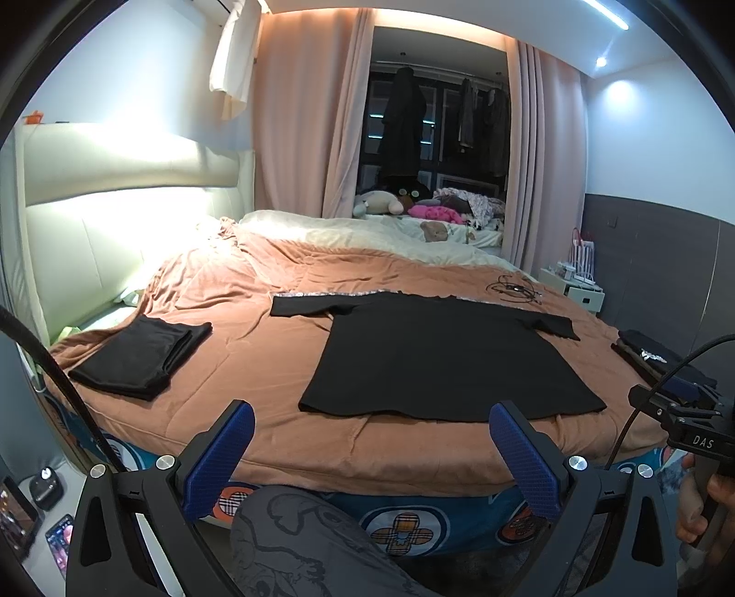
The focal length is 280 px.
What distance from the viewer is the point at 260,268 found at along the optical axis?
1005 mm

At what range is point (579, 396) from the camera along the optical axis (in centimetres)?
35.8

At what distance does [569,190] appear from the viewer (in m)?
1.54

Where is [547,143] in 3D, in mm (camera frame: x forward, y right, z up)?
(1422, 1274, 1238)

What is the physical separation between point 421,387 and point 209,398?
1.136 ft

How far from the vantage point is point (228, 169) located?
4.438 ft

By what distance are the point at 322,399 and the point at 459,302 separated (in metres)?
0.61

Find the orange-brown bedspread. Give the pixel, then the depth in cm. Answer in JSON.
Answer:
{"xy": [256, 367], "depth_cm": 48.1}

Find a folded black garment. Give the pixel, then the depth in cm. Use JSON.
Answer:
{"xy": [138, 356], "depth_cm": 40.5}

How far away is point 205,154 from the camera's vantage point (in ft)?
3.56

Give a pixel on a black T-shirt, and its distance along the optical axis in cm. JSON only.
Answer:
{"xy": [440, 353], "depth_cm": 56.4}

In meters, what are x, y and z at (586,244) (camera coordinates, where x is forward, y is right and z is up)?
(1.558, 1.593, 0.536)

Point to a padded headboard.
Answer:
(93, 239)

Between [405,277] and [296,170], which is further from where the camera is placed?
[296,170]

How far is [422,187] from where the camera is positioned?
228.3 centimetres

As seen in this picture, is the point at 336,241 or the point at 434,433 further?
the point at 336,241

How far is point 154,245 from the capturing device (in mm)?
772

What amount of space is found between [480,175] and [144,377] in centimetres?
297.2

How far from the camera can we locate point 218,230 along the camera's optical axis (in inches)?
39.49

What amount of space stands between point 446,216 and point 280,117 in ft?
4.47

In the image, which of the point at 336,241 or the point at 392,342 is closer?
the point at 392,342
